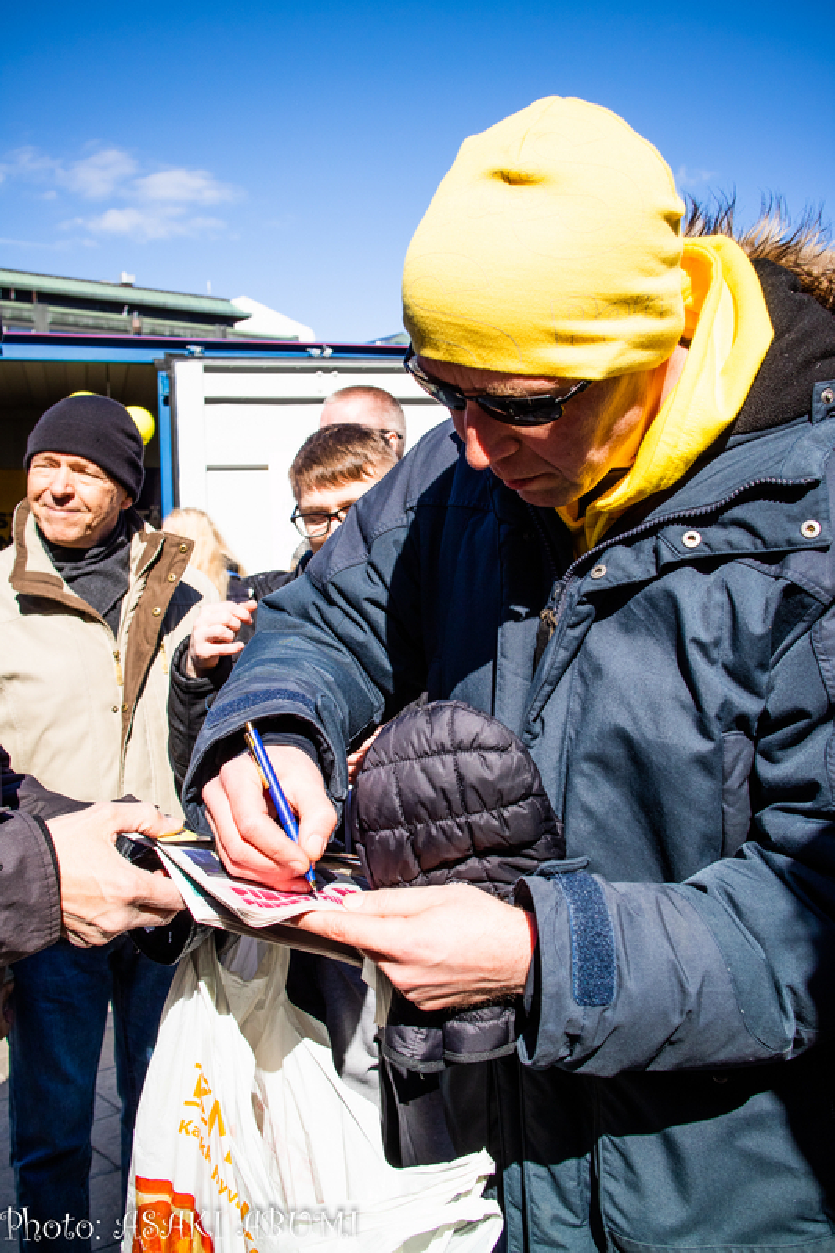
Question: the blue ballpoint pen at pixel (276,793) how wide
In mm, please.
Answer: approx. 10 millimetres

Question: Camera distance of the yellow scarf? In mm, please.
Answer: approx. 866 millimetres

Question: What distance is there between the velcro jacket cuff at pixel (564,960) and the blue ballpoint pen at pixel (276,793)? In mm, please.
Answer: approx. 274 millimetres

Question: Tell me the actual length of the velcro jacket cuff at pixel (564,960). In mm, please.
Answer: approx. 146 millimetres

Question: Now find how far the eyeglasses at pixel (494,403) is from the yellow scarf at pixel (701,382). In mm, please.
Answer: approx. 163 millimetres

